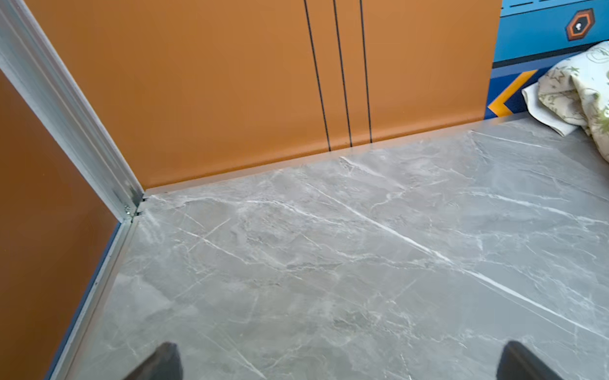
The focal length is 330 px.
camera distance: point x=142, y=115 less than point x=344, y=316?
Answer:
no
does the camera sit more than 0.7 m from point x=56, y=272
Answer:
no
Identify whichever of point x=154, y=71 and point x=548, y=263 lies farther from the camera.
Answer:
point x=154, y=71
From this vantage point, how far off is point x=137, y=218 (meters)? Digits only.
Answer:
0.515
Tell me the distance from the viewpoint to point x=137, y=12. (Unit: meters) Digits only.
Answer:
0.423
